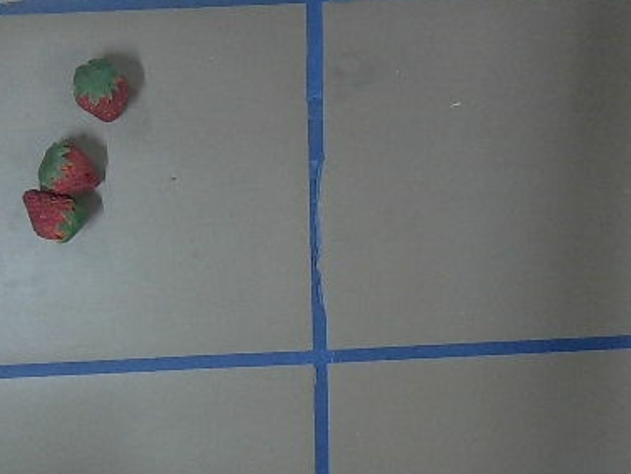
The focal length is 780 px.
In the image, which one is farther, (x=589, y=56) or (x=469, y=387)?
(x=469, y=387)

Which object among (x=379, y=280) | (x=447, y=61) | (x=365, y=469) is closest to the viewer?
(x=447, y=61)

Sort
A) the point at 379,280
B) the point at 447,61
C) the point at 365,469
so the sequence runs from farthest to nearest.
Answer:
the point at 365,469 → the point at 379,280 → the point at 447,61

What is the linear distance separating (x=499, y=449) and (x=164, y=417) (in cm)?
24.3

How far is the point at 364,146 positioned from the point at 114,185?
0.163 metres

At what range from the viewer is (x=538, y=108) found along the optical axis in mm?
505

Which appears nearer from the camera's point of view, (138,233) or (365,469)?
(138,233)

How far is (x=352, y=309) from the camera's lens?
0.530m

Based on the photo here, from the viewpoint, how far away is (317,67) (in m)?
0.490

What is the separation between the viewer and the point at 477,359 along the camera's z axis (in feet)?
1.787

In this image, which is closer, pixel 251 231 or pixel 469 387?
pixel 251 231

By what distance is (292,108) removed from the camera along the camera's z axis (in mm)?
495

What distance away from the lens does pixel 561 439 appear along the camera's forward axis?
0.563 m

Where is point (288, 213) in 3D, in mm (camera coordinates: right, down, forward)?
(-18, -15, 511)

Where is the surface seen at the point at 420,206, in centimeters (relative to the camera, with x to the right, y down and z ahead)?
(6.9, -2.0, 51.6)

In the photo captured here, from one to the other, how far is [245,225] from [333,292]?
7.5 cm

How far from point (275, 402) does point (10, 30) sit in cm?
29.7

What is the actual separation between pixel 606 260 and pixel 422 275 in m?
0.125

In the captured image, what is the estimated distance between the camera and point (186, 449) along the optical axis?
54.7 cm

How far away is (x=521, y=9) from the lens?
49.0 centimetres

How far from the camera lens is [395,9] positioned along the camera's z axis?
0.485 m

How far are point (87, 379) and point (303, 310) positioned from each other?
15.7 centimetres

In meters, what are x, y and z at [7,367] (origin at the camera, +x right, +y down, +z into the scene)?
(-0.212, 0.090, 0.525)
